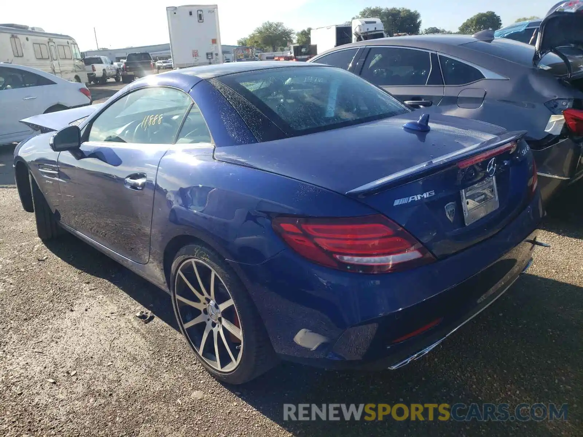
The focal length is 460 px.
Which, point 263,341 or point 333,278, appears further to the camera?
point 263,341

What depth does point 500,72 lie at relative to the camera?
3838mm

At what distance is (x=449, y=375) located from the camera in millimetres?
2312

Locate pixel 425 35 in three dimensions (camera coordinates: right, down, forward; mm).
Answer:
(1424, -1952, 4871)

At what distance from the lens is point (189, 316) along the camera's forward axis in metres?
2.54

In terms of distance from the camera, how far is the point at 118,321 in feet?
9.87

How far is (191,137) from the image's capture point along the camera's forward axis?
2.50 m

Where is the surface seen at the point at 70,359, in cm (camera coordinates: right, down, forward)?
(-129, 82, 265)

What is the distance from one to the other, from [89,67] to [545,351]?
32.1 metres

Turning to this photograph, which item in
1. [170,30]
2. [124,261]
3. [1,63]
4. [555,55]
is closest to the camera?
[124,261]

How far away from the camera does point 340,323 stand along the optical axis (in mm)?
1730

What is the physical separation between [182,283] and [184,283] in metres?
0.03

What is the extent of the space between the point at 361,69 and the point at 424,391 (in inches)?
145

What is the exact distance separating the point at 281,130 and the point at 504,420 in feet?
5.58

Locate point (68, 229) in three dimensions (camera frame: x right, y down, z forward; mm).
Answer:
(-1819, 88, 3730)

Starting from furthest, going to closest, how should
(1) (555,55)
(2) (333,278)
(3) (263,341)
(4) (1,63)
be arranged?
(4) (1,63)
(1) (555,55)
(3) (263,341)
(2) (333,278)

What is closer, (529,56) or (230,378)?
(230,378)

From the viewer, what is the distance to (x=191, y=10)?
21.2m

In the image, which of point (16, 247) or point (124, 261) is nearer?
point (124, 261)

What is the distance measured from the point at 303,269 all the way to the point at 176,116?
143 cm

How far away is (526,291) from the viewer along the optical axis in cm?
299

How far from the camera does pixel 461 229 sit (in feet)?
6.31

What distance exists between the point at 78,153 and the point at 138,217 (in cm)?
92
